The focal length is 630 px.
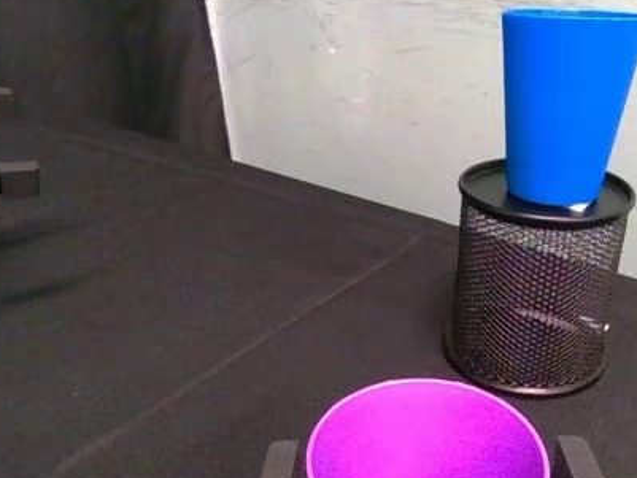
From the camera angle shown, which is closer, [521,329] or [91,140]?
[521,329]

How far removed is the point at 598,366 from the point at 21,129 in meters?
0.719

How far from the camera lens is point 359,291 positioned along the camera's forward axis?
40.8 centimetres

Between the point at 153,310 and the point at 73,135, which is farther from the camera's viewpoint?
the point at 73,135

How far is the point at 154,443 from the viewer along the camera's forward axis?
0.285 meters

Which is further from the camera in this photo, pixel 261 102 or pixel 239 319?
pixel 261 102

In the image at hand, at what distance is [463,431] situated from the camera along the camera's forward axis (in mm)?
162

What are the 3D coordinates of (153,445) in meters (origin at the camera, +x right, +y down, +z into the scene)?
(-0.073, 0.092, 0.284)

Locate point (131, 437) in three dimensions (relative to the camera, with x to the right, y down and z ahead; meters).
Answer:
(-0.085, 0.091, 0.290)

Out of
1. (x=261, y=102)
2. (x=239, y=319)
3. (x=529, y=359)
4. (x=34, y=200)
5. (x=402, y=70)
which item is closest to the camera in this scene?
(x=529, y=359)

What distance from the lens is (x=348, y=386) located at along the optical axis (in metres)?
0.318

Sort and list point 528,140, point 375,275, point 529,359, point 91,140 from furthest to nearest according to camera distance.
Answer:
1. point 91,140
2. point 375,275
3. point 529,359
4. point 528,140

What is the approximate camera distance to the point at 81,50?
0.877 metres

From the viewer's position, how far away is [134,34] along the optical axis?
92.2 centimetres

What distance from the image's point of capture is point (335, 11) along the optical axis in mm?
864

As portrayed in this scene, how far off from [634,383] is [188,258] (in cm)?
30.5

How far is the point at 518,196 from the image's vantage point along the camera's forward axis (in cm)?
29.1

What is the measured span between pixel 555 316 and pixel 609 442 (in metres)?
0.062

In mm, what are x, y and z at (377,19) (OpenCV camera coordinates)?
(78, -286, 820)

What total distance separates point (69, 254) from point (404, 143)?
0.508 m

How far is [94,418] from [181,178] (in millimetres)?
346

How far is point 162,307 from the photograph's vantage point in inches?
15.64

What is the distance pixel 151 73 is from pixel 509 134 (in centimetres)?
77.7
